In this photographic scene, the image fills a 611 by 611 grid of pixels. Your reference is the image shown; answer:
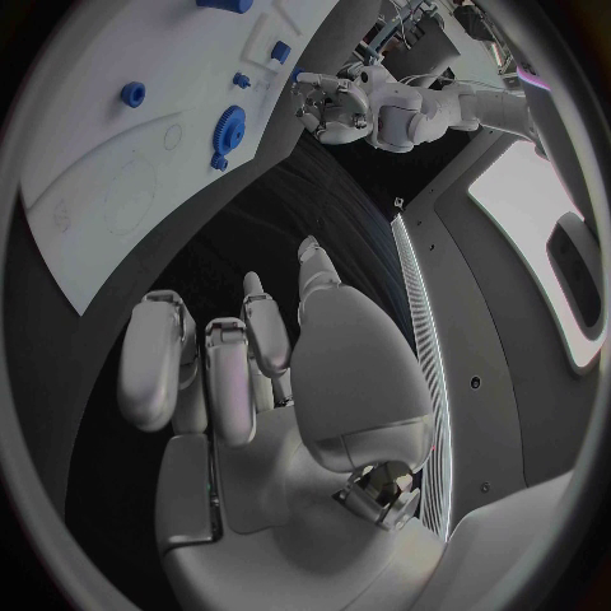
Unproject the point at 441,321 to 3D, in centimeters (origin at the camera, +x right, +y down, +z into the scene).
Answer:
(136.9, 12.9, 134.4)

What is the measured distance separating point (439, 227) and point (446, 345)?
1.361 meters

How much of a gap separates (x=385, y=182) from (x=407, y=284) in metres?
1.543

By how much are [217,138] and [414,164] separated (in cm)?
330.0

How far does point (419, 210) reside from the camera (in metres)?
2.244

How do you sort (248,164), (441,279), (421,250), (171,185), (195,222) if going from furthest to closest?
(421,250), (441,279), (248,164), (195,222), (171,185)

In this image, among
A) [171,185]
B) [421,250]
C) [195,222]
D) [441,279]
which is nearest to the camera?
[171,185]

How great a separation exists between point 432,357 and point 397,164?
2.476 meters

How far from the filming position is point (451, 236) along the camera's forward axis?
1540 millimetres

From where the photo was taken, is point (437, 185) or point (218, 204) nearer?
point (218, 204)

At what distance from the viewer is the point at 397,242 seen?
2418 mm

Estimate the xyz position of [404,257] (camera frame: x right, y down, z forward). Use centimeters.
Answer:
(148.1, -54.0, 216.5)

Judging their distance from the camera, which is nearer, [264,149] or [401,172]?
[264,149]

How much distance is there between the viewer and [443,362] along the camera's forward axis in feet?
3.825

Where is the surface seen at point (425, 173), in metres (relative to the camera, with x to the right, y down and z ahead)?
(2.143, -1.798, 2.155)

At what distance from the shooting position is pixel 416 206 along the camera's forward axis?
233.5cm

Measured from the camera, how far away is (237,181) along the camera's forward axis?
34.9cm

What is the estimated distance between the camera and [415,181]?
2286 mm

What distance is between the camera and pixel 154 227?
0.164m

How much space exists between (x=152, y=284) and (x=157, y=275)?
0.57 inches

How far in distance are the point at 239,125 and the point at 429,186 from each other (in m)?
3.358

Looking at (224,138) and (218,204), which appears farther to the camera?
(218,204)

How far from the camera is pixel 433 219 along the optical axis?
1.907m
